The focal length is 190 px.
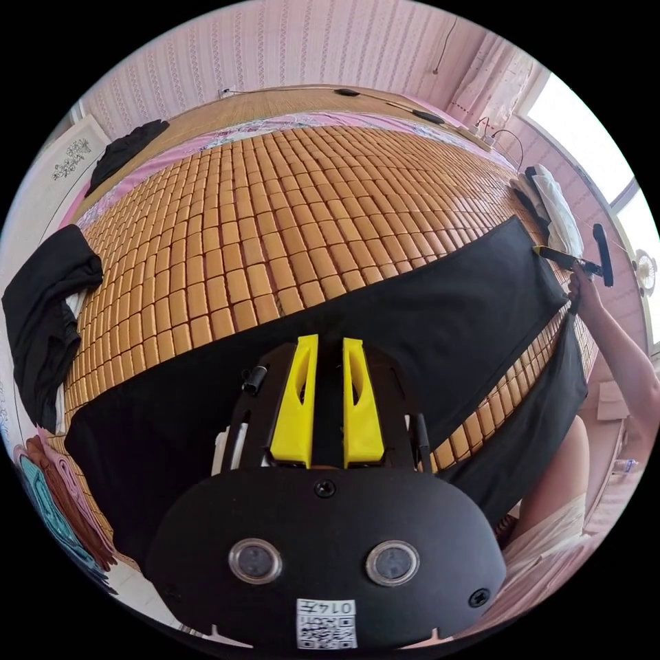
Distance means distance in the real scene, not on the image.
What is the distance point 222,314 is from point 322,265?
12.5 cm

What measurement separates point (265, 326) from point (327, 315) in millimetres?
65

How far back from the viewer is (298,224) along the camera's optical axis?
0.226 metres

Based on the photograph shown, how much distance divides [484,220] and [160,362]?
592 millimetres

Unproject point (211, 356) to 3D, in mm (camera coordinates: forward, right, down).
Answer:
(175, -123, 20)

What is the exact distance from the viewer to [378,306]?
0.688 ft

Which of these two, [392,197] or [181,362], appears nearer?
[181,362]

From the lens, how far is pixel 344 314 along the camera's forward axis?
0.202 metres

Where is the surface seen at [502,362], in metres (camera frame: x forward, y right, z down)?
(0.206, 0.240, 0.036)

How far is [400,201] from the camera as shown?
25.7cm

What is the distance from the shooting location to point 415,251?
23.7 cm

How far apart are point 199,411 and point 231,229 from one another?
22.3 centimetres

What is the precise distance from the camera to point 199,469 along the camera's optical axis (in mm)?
140

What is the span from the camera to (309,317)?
0.197m

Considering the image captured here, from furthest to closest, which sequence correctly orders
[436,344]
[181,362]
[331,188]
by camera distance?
1. [331,188]
2. [436,344]
3. [181,362]

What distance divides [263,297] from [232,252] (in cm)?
7.8

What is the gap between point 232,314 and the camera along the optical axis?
7.50 inches

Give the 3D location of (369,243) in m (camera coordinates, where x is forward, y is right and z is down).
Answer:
(0.231, 0.049, -0.121)

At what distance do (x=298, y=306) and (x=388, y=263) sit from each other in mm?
125

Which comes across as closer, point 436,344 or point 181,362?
point 181,362

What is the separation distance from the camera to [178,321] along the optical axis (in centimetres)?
18.0

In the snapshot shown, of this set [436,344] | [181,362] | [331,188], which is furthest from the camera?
[331,188]
